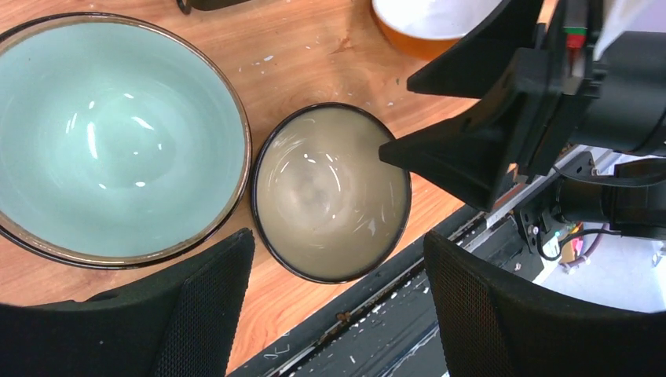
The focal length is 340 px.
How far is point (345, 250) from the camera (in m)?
0.260
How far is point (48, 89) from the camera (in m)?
0.164
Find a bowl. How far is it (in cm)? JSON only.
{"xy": [331, 196], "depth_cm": 28.5}
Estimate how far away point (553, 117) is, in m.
0.148
